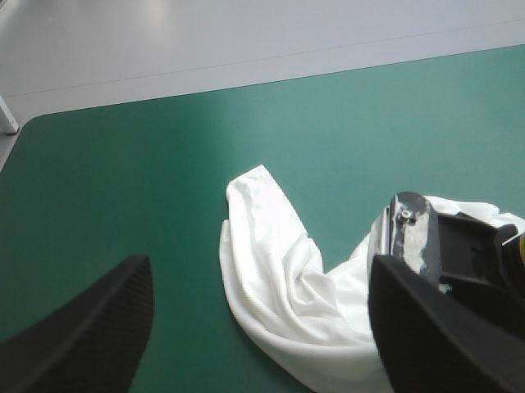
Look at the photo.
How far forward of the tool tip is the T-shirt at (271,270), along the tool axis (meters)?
0.253
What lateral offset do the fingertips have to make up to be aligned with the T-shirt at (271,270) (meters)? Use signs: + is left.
-0.013
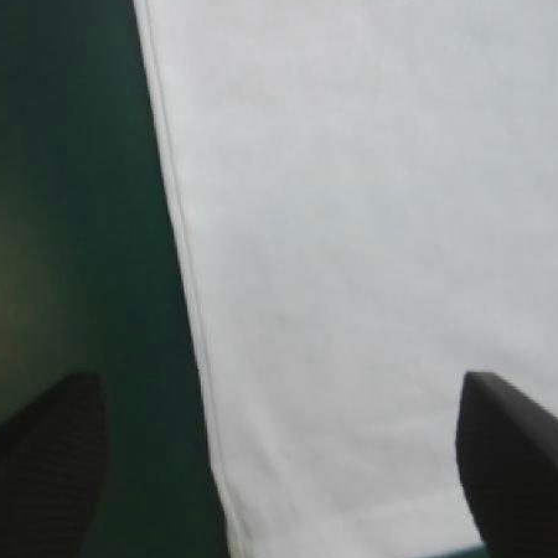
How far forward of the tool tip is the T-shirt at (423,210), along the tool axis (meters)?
0.102
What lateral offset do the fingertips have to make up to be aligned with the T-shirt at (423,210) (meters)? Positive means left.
-0.049
